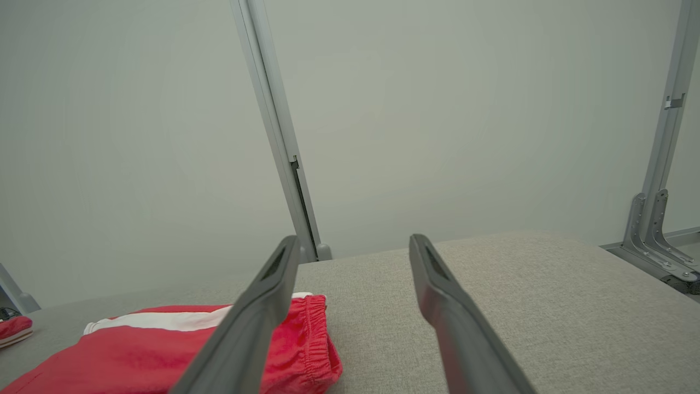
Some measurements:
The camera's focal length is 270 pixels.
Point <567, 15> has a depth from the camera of 23 in.
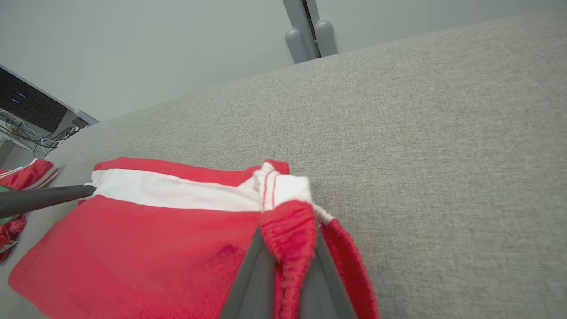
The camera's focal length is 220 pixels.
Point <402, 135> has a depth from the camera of 6 in.
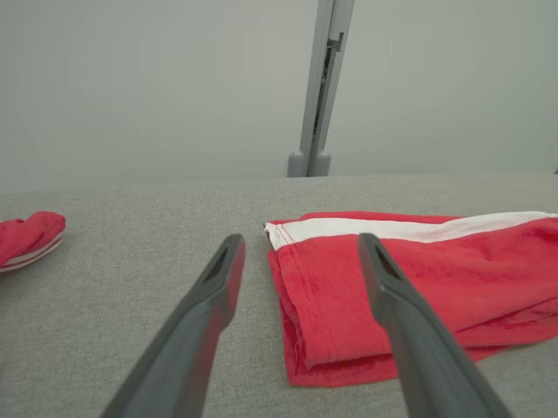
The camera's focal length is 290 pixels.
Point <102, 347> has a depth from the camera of 8 in.
